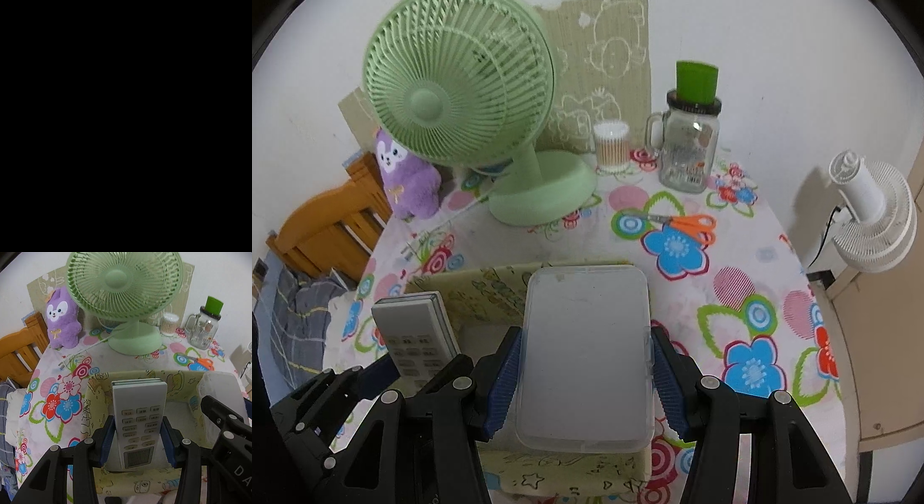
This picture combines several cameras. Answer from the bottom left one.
Relative to the camera, the fabric bin located at column 98, row 391 sits at a depth of 177 mm.
Measured from the camera, the closer of the remote control located at column 139, row 418 and the point at column 72, row 327 is the remote control located at column 139, row 418.
The distance between the camera and the point at column 71, row 399 comes out to 257 mm.
The direct distance between the remote control located at column 139, row 418 and the fabric bin located at column 98, row 391 works out to 98 mm.
